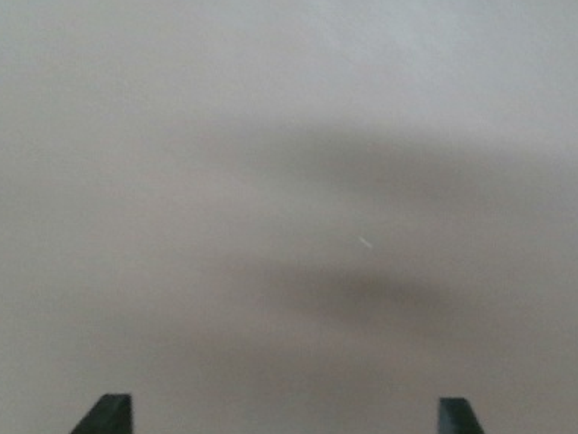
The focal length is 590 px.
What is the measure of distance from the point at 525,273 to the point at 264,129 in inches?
7.73

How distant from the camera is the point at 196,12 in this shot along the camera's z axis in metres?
0.38

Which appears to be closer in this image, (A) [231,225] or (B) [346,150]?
(B) [346,150]

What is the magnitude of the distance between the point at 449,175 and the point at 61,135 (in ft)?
0.88

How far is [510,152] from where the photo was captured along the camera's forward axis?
1.189ft

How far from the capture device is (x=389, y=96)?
369mm

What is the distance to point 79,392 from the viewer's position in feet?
1.53

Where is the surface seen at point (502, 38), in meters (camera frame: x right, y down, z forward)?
(0.131, -0.109, 0.347)

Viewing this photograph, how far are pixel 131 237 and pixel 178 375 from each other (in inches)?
4.30

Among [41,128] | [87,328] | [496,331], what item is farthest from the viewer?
[87,328]

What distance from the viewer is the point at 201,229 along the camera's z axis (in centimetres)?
41.5

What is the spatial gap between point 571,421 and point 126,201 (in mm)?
344

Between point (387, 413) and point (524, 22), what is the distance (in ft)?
0.92

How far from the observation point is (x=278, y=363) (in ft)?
1.41

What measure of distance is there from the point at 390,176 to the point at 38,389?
1.046ft

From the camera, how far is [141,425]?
0.46 metres

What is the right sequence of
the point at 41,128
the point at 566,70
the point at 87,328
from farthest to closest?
the point at 87,328 → the point at 41,128 → the point at 566,70

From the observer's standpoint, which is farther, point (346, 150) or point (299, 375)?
point (299, 375)

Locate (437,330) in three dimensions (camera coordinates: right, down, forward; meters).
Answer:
(0.102, 0.077, 0.400)

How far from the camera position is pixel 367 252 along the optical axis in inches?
15.59

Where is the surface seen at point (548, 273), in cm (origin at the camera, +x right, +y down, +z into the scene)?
(17.0, 3.7, 37.6)

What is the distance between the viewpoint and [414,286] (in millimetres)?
396

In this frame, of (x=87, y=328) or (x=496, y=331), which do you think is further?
(x=87, y=328)
